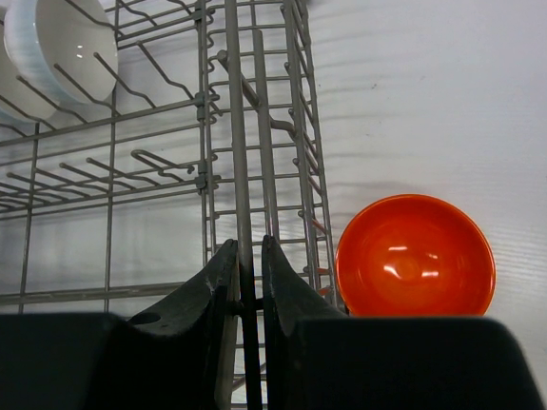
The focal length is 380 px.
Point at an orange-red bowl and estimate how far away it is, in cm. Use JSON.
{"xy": [414, 258], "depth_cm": 30.2}
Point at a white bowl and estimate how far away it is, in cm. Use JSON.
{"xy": [40, 25], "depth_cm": 33.0}
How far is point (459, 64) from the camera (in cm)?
34.1
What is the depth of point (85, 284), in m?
0.41
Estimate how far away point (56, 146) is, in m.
0.45
